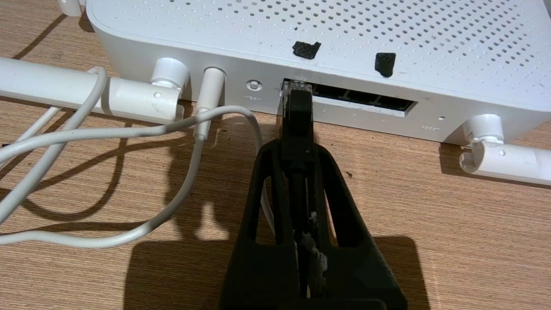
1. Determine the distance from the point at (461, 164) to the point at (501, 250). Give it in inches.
~1.5 inches
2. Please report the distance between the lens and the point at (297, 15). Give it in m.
Estimated at 0.123 metres.
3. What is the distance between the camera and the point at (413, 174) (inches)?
Estimated at 5.4 inches.
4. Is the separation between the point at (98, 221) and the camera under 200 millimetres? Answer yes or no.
Yes
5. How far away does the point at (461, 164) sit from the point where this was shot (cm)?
12.6 centimetres.
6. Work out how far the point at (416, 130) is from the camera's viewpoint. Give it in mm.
Around 139 millimetres.
